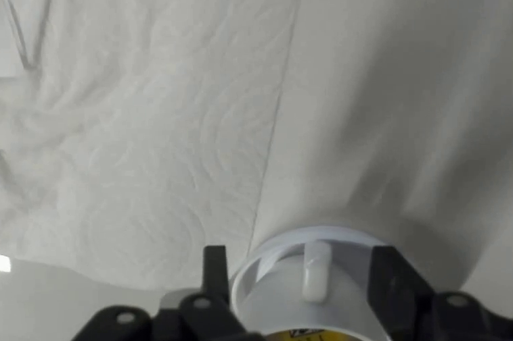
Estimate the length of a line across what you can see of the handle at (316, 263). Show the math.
Physical size: about 2.4 cm
Edges: (315, 302), (318, 240)
Size in the image = sqrt((318 - 315)^2 + (302 - 240)^2) = 62 px
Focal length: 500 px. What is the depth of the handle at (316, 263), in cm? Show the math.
Distance from the camera = focal length * physical size / size in the image = 500 * 2.4 / 62 = 19.4 cm
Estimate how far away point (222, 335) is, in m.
0.106
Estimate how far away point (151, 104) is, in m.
0.179
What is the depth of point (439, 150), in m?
0.181
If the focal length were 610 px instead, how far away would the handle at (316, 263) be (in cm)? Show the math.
Distance from the camera = focal length * physical size / size in the image = 610 * 2.4 / 62 = 23.6 cm
